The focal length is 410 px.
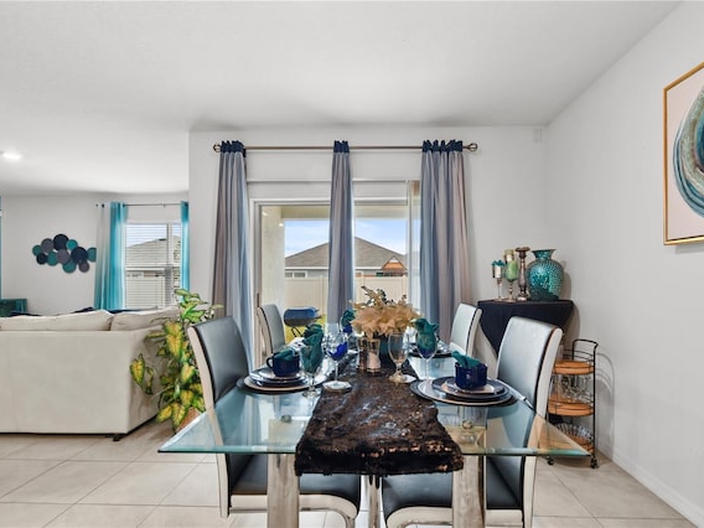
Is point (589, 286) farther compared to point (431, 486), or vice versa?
point (589, 286)

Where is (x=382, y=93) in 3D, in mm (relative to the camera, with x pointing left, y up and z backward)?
(-226, 1257, -2985)

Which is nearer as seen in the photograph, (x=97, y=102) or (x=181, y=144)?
(x=97, y=102)

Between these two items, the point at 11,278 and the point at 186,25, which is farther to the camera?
the point at 11,278

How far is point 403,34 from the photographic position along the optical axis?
7.40 feet

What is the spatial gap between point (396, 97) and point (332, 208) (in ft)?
3.48

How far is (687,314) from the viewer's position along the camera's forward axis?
1.95 metres

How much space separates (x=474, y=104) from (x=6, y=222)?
7.38 meters

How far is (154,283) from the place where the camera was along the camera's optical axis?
22.3ft

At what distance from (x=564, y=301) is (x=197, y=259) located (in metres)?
3.12

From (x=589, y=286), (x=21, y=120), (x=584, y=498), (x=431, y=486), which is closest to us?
(x=431, y=486)

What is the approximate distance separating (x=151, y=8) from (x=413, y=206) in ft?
7.89

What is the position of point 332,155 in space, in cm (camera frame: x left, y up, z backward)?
(17, 99, -369)

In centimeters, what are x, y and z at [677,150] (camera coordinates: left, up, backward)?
(-161, 56, -196)

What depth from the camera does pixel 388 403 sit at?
131 cm

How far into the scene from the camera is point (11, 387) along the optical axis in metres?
3.01

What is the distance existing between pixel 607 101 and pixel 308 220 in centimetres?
255

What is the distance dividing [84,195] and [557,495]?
739cm

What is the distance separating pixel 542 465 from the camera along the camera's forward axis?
2485mm

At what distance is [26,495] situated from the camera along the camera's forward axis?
2.26m

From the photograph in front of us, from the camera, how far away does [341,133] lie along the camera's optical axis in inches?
144

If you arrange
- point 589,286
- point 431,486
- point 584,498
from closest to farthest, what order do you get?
1. point 431,486
2. point 584,498
3. point 589,286

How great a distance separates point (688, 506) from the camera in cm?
192
